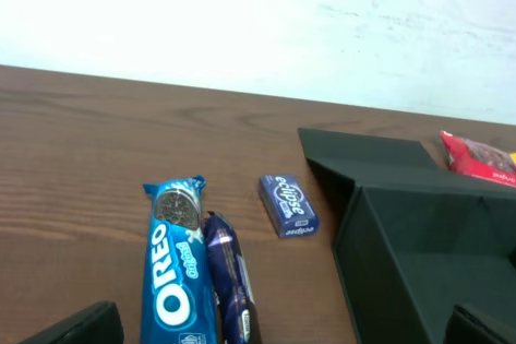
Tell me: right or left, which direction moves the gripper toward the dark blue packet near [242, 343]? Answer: left
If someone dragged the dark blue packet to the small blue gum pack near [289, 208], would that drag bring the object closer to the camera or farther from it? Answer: farther
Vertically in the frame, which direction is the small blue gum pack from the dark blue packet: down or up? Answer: up
